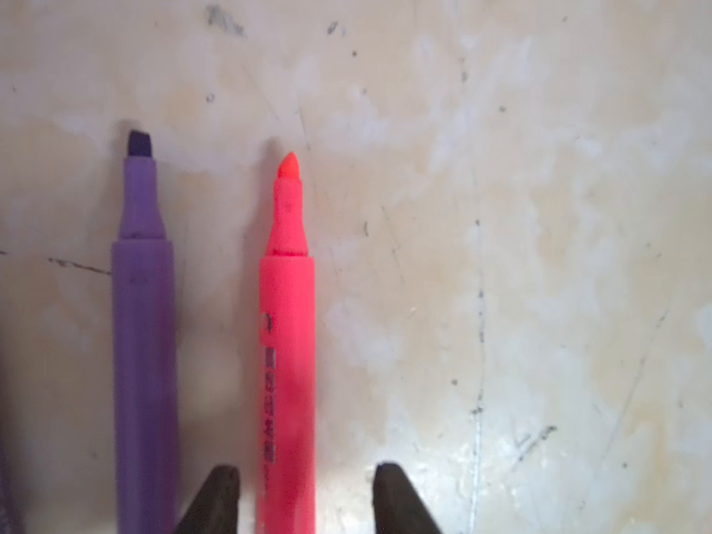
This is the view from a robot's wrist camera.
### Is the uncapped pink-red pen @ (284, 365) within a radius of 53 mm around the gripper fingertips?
Yes

